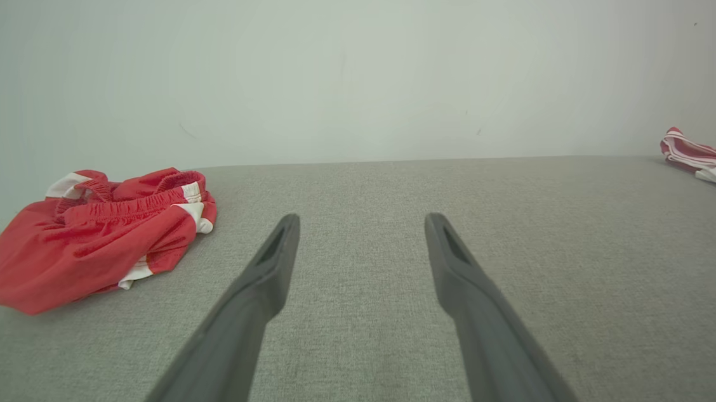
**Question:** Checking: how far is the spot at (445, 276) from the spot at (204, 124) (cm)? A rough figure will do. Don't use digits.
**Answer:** Sixty-two centimetres.

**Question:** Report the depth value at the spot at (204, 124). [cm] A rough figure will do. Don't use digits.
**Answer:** Fifty-nine centimetres.

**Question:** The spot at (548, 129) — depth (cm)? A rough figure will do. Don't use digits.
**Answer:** Sixty-two centimetres.

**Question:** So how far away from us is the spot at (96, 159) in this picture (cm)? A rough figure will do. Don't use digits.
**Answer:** Sixty-two centimetres.

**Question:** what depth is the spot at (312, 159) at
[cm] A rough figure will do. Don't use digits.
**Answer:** Sixty-three centimetres.

